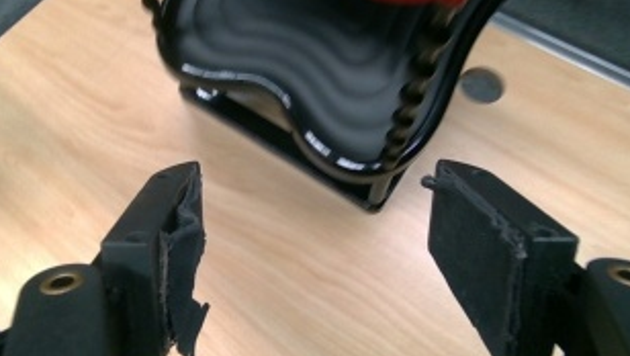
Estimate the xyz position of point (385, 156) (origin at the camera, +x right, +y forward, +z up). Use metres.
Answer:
(0.053, 0.343, 0.017)

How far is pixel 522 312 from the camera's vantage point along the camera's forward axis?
74 millimetres

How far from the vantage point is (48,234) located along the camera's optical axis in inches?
17.82

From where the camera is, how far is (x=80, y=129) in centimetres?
49.7

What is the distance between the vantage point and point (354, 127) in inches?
14.10

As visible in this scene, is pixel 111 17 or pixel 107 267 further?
pixel 111 17

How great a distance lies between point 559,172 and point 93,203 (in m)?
0.49

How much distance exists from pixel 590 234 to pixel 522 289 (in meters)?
0.44

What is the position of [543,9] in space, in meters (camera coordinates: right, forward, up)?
(0.691, 1.383, 0.515)

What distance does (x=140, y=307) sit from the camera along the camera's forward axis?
0.228ft

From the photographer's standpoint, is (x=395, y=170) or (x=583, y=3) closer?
(x=395, y=170)

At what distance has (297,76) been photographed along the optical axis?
1.215 feet

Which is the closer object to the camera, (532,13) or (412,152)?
(412,152)

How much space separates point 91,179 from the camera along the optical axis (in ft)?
1.56

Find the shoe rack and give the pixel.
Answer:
(309, 50)

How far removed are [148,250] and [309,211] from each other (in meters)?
0.39

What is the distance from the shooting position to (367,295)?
426 millimetres

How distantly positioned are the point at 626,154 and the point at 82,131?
58.7cm
